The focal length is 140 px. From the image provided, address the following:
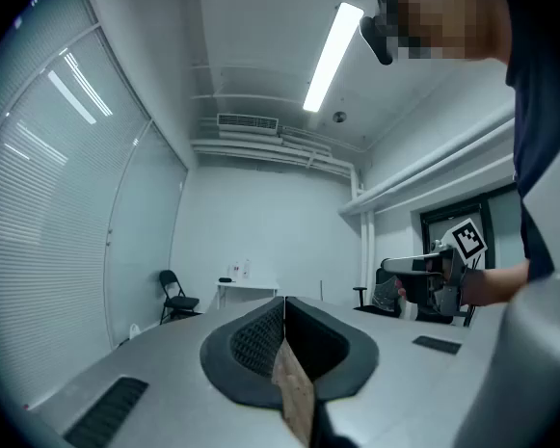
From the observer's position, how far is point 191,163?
7.266 ft

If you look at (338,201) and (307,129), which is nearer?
(307,129)

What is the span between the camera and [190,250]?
2.140 m

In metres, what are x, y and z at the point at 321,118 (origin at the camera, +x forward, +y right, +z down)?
(2.206, 0.728, -1.896)

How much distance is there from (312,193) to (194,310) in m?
2.975

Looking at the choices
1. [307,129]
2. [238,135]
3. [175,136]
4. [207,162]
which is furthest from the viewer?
[207,162]

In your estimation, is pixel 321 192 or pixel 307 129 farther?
pixel 321 192

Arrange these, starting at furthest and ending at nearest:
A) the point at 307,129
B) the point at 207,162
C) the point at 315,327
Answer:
the point at 207,162 > the point at 307,129 > the point at 315,327

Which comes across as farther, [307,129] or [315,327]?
[307,129]

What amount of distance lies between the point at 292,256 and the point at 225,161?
219.7 centimetres

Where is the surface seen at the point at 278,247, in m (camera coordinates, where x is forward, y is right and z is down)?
(2.418, -0.033, 0.390)

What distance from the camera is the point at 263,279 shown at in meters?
2.264

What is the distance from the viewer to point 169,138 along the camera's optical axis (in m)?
1.478

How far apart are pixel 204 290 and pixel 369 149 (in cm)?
390.6

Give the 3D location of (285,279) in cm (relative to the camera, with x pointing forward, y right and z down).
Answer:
(232.4, 9.4, 93.2)

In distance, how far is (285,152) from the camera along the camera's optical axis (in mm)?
2262

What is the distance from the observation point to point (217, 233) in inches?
90.07

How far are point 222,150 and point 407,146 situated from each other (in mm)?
2919

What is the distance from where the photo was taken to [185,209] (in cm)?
223.8

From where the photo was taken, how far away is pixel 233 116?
1.798 meters

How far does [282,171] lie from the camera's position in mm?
2749

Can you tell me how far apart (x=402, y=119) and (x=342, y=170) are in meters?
1.364

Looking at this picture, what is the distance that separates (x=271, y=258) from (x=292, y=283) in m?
0.558
